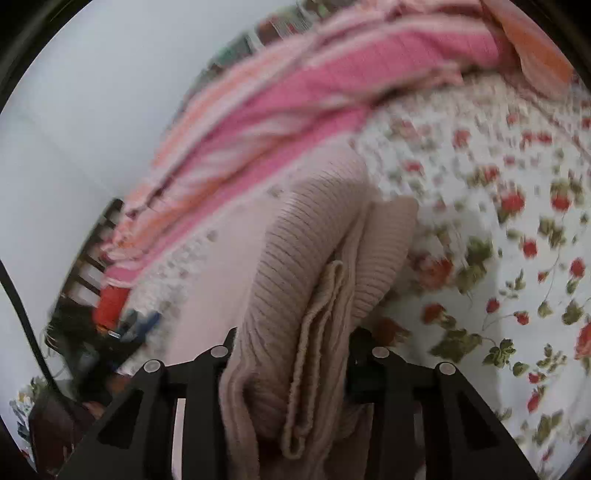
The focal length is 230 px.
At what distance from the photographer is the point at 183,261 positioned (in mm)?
455

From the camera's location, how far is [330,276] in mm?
89

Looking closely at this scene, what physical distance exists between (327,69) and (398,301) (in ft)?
1.069

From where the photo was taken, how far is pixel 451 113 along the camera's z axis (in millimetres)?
195

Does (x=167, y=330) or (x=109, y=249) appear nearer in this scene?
(x=167, y=330)

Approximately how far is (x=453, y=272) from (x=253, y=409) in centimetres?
12.3

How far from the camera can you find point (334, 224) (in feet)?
0.308

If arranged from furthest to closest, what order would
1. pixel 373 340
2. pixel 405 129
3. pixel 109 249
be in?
pixel 109 249
pixel 405 129
pixel 373 340

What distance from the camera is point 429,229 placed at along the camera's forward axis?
14.0cm

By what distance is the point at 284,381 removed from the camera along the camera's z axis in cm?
6.9

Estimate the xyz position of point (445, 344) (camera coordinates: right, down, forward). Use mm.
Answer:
(75, 48, 93)

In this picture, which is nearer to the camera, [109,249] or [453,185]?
[453,185]

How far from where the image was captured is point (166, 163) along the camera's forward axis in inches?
17.18

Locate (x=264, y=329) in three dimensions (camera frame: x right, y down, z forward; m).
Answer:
(-0.012, 0.026, 0.073)

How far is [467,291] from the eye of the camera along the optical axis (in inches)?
3.89

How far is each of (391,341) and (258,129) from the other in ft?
1.238

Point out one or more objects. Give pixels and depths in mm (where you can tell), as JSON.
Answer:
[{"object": "floral bedsheet", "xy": [517, 259]}, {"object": "ribbed pink garment", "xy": [296, 295], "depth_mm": 79}]

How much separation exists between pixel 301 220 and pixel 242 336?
0.160 feet
